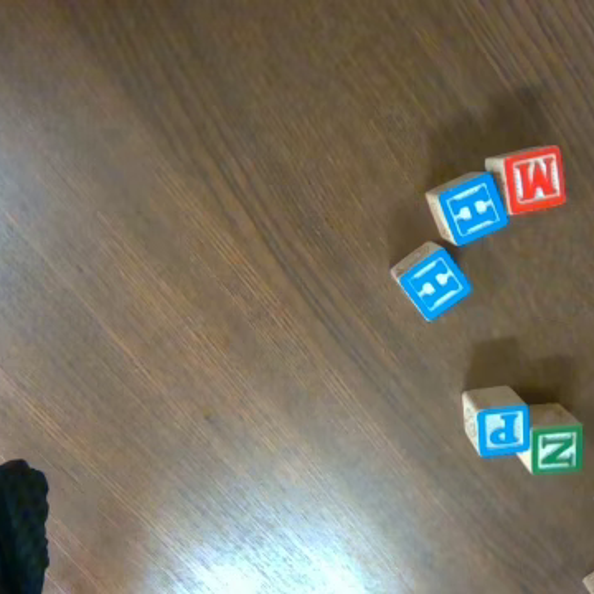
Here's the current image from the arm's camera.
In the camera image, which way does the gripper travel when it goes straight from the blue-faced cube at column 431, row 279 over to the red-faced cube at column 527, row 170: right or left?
Right
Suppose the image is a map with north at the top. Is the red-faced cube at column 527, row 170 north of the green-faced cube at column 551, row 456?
Yes
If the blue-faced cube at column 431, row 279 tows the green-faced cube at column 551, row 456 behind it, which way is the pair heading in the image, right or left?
Left
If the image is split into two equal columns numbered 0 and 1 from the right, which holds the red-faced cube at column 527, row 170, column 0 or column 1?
Column 0
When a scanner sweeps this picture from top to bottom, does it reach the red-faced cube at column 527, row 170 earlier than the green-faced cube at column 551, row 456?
Yes
